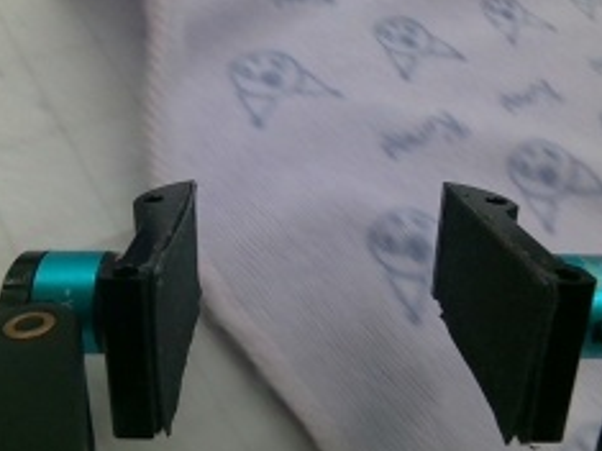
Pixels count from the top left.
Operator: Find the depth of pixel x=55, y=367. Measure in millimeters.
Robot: 60 mm
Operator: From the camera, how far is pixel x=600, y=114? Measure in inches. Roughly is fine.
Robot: 8 in
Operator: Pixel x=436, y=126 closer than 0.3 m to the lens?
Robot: yes
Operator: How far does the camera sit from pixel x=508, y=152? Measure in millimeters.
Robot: 166 mm
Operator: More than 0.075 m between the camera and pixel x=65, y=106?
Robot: yes
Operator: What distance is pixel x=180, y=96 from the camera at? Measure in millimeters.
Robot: 127 mm
